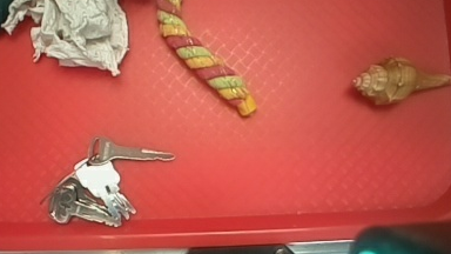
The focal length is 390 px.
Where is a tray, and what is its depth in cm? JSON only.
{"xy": [206, 231], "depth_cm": 28.2}
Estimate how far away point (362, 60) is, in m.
0.30
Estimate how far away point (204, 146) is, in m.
0.30
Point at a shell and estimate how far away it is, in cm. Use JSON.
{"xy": [395, 82], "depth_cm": 27.3}
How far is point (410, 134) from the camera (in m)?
0.30
